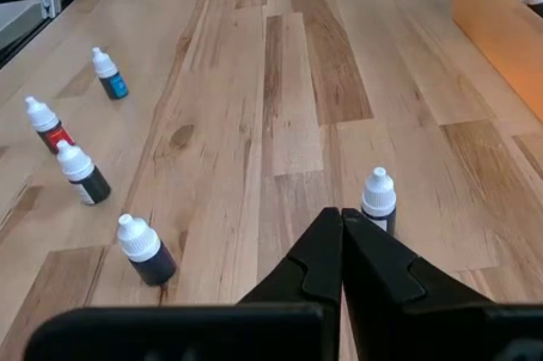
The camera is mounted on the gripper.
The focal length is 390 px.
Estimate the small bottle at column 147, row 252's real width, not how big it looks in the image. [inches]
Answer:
around 0.7 inches
